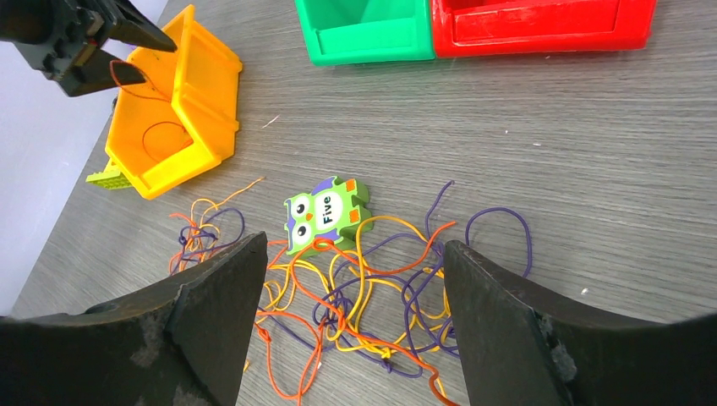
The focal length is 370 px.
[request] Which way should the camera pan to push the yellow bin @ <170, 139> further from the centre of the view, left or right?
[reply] Right.
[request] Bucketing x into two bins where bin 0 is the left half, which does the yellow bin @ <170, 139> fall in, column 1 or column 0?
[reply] Column 0.
